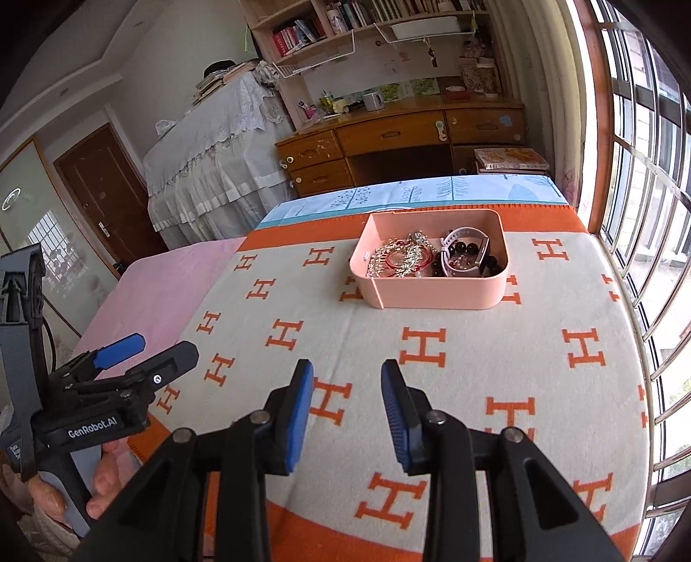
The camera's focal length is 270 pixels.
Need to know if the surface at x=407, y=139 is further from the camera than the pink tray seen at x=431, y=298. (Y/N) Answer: Y
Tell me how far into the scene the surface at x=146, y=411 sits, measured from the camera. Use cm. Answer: 9.0
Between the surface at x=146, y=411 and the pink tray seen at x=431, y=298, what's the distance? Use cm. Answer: 26.0
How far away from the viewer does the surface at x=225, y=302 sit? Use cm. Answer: 42.7
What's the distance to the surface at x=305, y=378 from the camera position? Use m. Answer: 0.101
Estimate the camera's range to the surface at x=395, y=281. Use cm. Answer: 26.4
